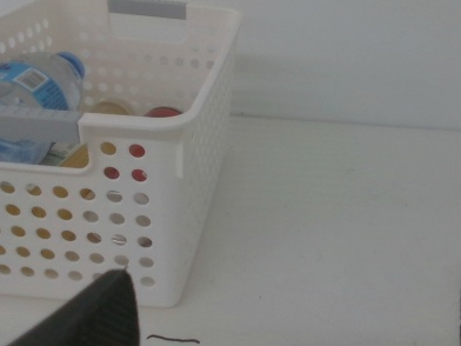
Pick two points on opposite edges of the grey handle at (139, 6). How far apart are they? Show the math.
Actual size ~ 7.6 cm
Endpoints: (107, 3), (186, 11)
Apparent size = sqrt((186 - 107)**2 + (11 - 3)**2) = 79 px
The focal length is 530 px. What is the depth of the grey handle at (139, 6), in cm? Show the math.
Distance = focal length * actual size / apparent size = 530 * 7.6 / 79 = 51.0 cm
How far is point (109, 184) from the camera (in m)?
0.298
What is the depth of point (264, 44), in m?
0.612
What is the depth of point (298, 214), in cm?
47.4
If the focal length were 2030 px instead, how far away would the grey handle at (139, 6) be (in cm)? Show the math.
Distance = focal length * actual size / apparent size = 2030 * 7.6 / 79 = 195.3 cm
